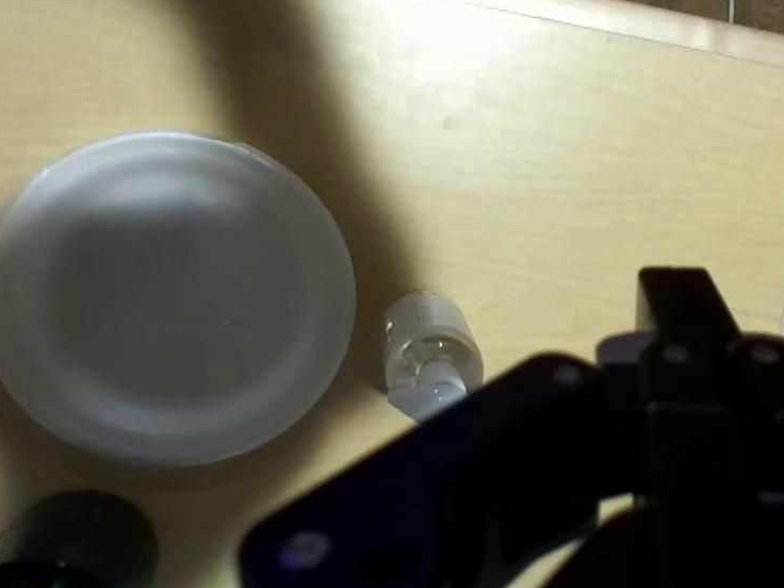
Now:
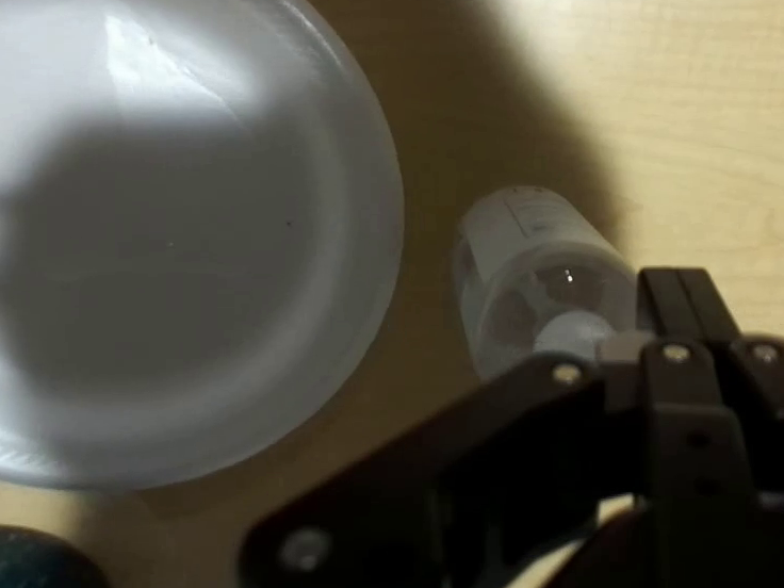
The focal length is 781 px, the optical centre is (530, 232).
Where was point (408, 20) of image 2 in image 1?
[363, 195]
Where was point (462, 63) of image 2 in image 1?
[393, 219]
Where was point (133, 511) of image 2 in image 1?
[173, 483]
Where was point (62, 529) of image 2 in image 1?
[128, 494]
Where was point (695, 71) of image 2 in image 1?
[530, 227]
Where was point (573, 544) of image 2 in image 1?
on the gripper
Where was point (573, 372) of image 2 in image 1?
on the gripper
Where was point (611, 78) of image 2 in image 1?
[480, 229]
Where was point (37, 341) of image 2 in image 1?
[131, 372]
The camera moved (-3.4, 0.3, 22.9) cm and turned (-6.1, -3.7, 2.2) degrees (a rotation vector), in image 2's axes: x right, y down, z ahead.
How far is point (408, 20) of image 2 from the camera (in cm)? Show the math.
In image 1: (363, 195)
Lens distortion: small
Without the rotation = (363, 195) rotated by (6.1, 3.7, -2.2) degrees = (411, 117)
Shift in y = 117 - 20 = 97 px
Pixels from centre = 117 - 232 = -115 px
Depth = (focal length × move down - pixels from centre × move ahead) / shift = (781 × 0.3 - (-115) × 22.9) / 97 = (234.3 - (-2633.5)) / 97 = 2867.8 / 97 = 29.6 cm
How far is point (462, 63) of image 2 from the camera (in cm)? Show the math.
In image 1: (393, 219)
Lens distortion: small
Without the rotation = (393, 219) rotated by (6.1, 3.7, -2.2) degrees = (442, 140)
Shift in y = 140 - 63 = 77 px
Pixels from centre = 140 - 232 = -92 px
Depth = (focal length × move down - pixels from centre × move ahead) / shift = (781 × 0.3 - (-92) × 22.9) / 77 = (234.3 - (-2106.8)) / 77 = 2341.1 / 77 = 30.4 cm
